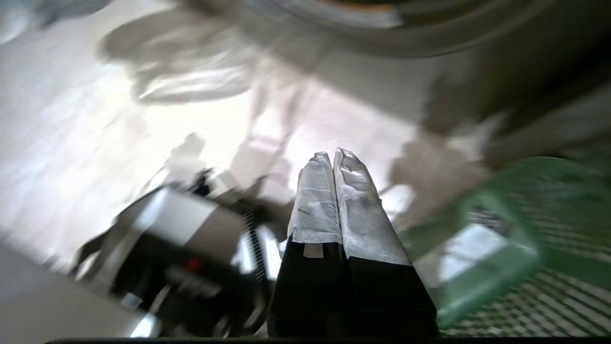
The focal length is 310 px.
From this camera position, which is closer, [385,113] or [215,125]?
[385,113]

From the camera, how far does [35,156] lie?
3.328 ft

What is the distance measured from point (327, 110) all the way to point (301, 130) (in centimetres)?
8.7

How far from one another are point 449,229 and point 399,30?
480 mm

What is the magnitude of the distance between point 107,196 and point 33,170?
0.31 m

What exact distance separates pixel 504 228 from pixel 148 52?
110.3 centimetres

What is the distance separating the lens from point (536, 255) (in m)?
0.67

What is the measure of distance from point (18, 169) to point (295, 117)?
38.04 inches

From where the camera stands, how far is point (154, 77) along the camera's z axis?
37.19 inches

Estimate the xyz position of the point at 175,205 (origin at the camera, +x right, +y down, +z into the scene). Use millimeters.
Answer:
(-258, 63, 598)

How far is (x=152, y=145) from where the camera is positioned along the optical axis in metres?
0.92

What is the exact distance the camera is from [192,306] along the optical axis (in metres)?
0.58

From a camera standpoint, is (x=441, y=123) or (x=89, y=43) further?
(x=89, y=43)

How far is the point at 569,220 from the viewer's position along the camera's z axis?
56.9 centimetres

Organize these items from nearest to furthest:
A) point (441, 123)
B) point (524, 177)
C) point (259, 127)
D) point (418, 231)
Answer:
point (524, 177) → point (441, 123) → point (418, 231) → point (259, 127)

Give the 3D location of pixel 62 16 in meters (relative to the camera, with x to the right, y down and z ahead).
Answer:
(-0.845, -0.538, 1.049)

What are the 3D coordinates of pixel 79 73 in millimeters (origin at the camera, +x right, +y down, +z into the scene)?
(-759, -328, 1009)

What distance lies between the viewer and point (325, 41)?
0.55 m

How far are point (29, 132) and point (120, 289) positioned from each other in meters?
0.79

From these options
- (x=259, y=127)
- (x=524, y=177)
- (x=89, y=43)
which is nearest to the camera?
(x=524, y=177)

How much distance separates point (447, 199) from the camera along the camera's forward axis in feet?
2.36

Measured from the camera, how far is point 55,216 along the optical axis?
3.159ft

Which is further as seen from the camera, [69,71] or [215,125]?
[69,71]
